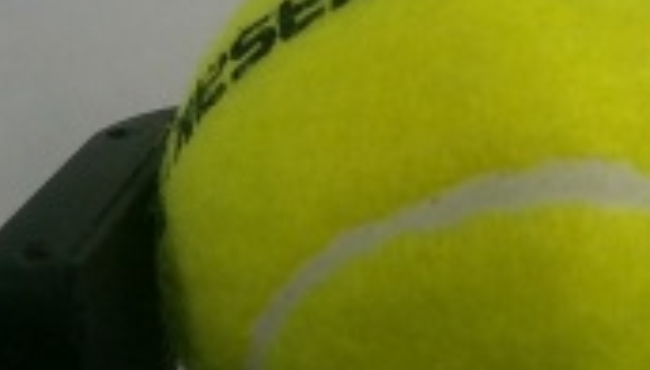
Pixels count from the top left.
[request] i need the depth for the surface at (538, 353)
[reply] 0.063 meters
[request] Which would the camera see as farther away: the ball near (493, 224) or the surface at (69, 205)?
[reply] the surface at (69, 205)
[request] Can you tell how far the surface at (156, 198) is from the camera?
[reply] 0.090 meters
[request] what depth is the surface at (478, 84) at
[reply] 0.061 meters
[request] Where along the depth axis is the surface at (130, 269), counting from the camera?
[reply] 0.083 meters
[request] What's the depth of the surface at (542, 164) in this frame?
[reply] 0.059 meters
